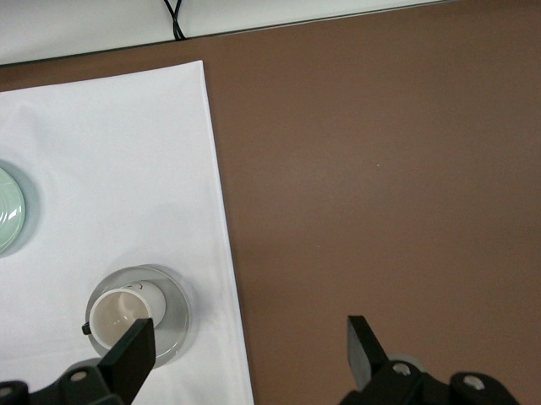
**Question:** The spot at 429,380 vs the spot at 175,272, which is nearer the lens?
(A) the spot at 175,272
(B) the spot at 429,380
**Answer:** (B)

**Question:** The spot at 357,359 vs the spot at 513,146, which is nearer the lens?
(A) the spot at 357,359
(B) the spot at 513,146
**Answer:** (A)

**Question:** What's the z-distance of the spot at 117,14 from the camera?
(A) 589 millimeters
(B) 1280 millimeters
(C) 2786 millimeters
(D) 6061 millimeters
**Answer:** (A)

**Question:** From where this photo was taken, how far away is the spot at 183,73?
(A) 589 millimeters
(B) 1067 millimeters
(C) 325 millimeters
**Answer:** (A)

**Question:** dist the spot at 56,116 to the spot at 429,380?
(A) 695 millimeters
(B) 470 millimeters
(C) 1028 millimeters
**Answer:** (A)

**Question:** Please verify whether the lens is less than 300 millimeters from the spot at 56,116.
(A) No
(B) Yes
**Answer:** (A)

